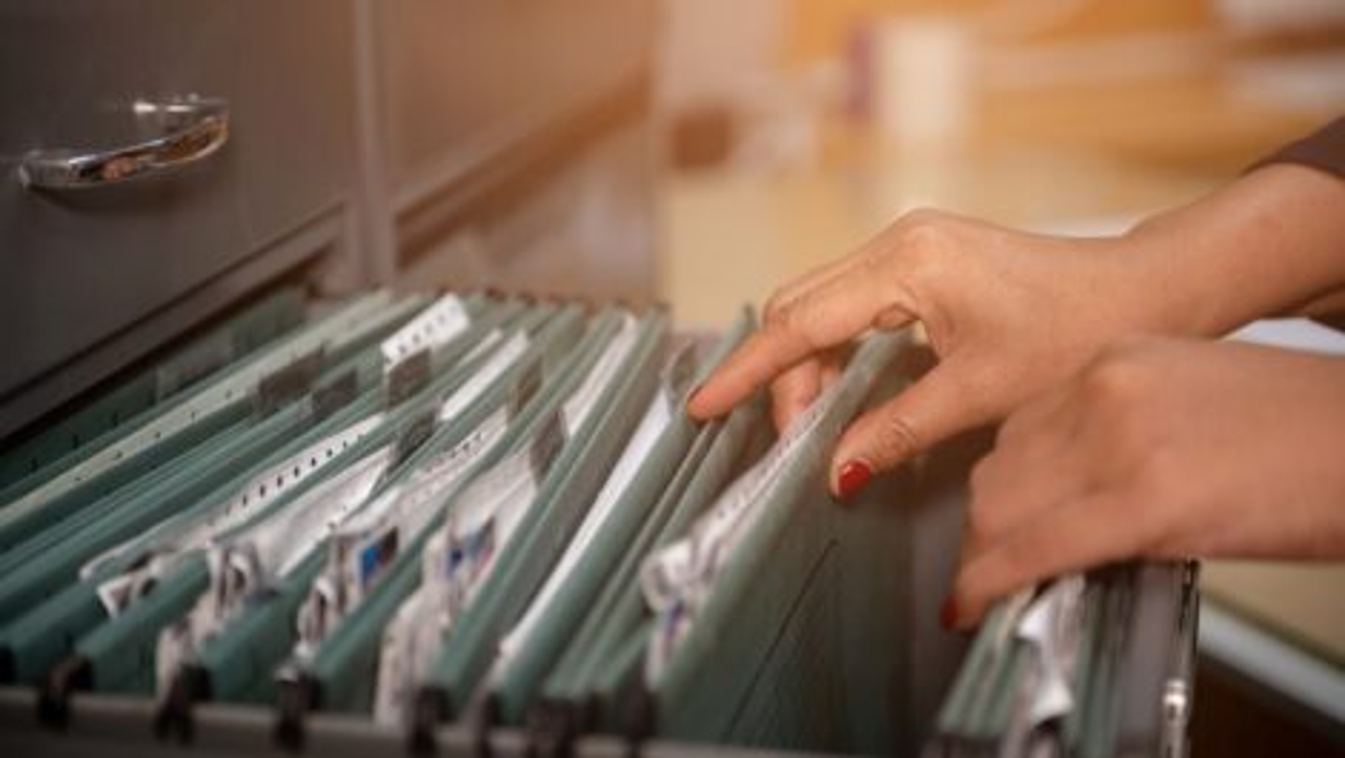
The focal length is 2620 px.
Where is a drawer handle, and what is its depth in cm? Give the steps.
Location: (138, 158)
Opposite edges: (21, 181), (227, 118)
Size in the image = √((227 - 21)² + (181 - 118)²) = 215 px
Actual size ≈ 9.0 cm
Depth = focal length · actual size / size in the image = 2620 · 9.0 / 215 = 109.7 cm
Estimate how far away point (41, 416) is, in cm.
107.6
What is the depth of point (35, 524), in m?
1.022
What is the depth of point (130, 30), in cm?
110.2
